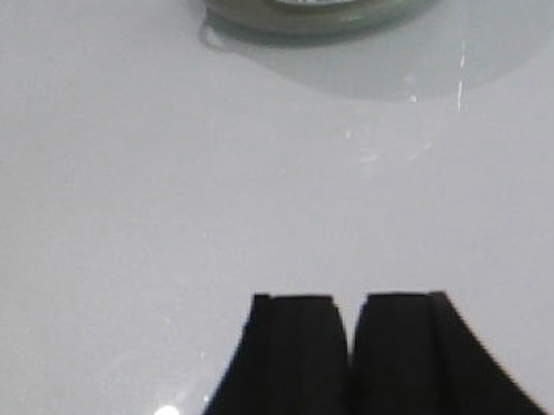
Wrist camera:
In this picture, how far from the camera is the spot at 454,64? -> about 55.6cm
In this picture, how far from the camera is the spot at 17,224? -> about 50.3cm
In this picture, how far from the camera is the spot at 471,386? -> about 8.9cm
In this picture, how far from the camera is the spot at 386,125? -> about 51.3cm
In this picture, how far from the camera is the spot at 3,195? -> about 52.6cm
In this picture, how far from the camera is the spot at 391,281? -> about 41.4cm
